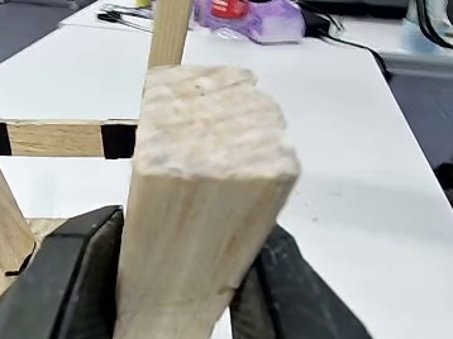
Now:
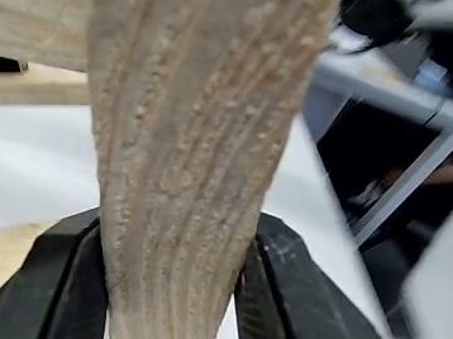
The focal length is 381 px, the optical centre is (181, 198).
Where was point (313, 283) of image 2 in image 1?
on the gripper
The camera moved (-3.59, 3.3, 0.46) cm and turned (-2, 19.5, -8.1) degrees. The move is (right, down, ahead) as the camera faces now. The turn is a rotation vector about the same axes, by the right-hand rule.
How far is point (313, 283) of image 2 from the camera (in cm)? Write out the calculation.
In image 1: it moves with the camera, so can't triangulate
Depth ~ 6.2 cm
